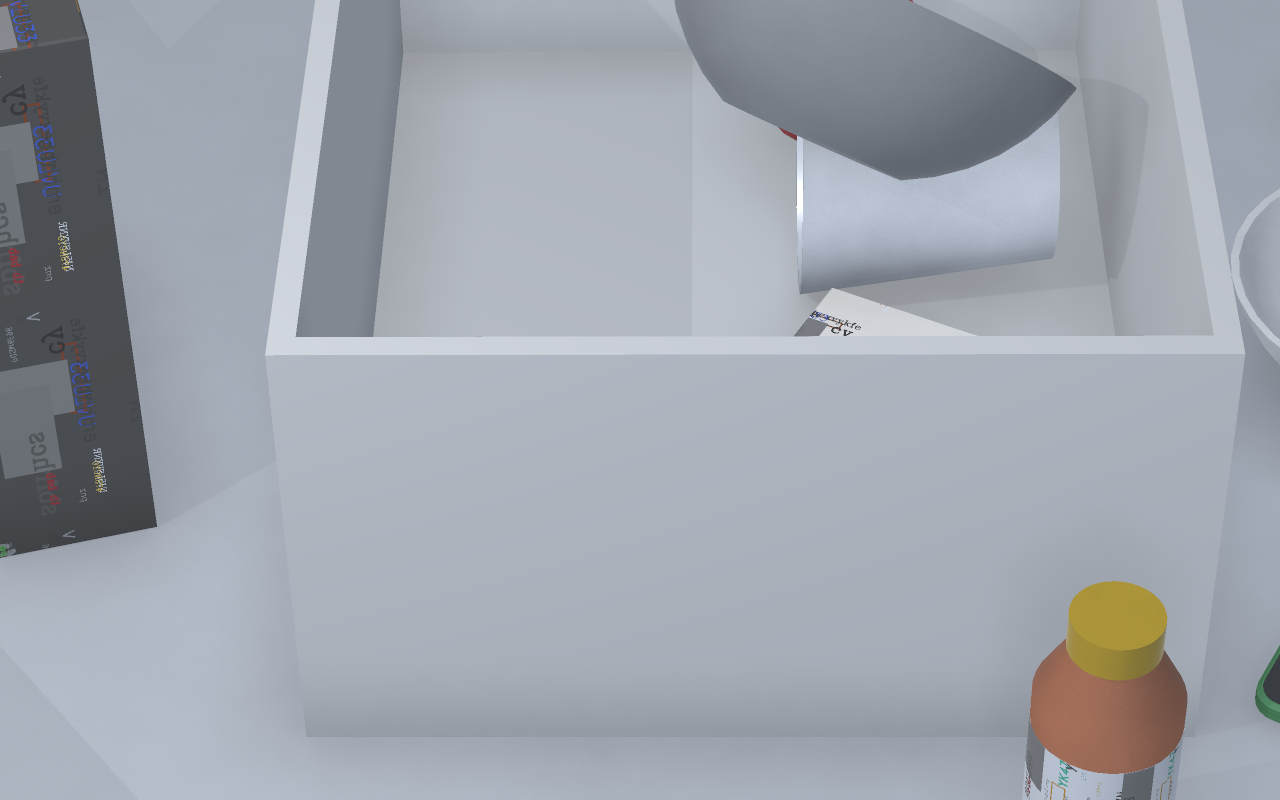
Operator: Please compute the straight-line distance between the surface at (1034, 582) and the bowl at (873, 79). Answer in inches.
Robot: 7.1
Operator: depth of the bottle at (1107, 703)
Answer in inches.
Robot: 42.5
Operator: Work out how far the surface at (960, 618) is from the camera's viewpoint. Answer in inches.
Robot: 45.5
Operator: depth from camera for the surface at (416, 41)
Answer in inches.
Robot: 58.5
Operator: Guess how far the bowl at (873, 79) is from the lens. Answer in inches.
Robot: 46.8
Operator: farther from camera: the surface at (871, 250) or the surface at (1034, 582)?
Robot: surface at (871, 250)
